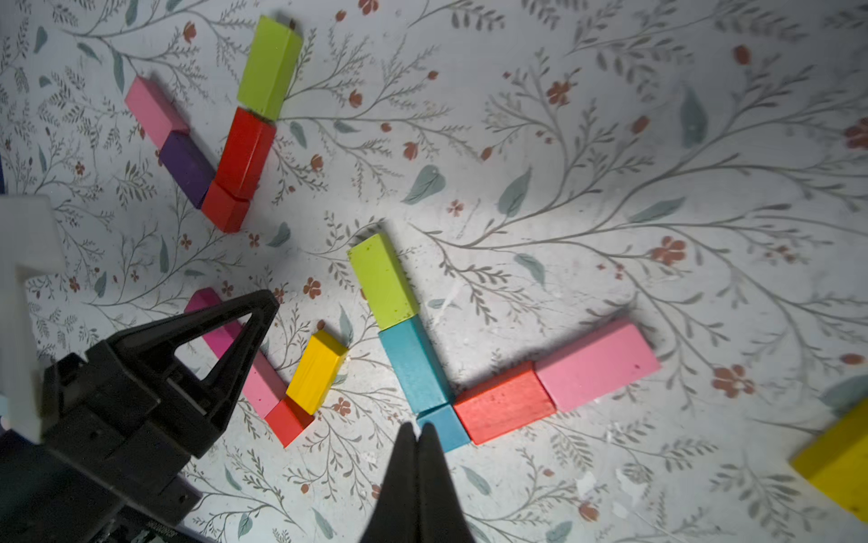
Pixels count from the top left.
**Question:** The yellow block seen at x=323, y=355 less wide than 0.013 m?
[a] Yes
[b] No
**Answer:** [b] No

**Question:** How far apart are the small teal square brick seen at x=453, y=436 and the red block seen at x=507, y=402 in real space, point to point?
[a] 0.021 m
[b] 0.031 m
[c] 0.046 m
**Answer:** [c] 0.046 m

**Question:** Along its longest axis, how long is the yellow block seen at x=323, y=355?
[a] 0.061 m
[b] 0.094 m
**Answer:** [a] 0.061 m

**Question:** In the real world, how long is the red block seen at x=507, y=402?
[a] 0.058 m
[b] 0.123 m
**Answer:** [a] 0.058 m

